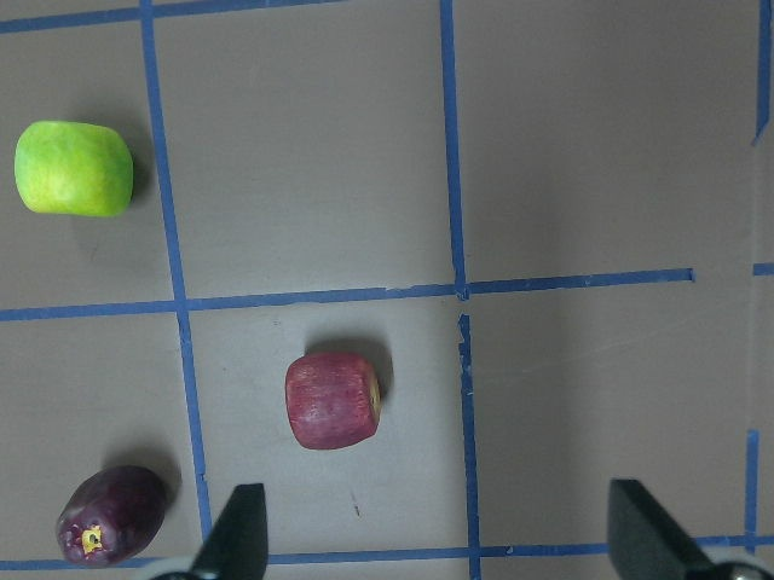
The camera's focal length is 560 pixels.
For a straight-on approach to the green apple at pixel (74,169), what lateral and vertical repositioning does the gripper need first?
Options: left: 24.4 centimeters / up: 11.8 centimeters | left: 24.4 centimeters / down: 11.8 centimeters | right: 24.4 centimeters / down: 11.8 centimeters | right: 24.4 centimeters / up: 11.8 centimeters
left: 24.4 centimeters / up: 11.8 centimeters

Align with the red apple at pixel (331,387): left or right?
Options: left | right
left

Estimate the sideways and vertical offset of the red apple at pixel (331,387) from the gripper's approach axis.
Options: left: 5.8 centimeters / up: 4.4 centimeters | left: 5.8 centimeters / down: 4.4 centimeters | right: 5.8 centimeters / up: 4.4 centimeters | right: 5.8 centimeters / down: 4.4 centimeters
left: 5.8 centimeters / down: 4.4 centimeters

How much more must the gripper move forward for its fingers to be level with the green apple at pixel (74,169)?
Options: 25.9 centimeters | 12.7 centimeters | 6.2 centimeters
25.9 centimeters

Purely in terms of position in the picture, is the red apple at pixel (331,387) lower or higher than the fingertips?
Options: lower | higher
higher

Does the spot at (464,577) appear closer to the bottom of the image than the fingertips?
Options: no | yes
yes

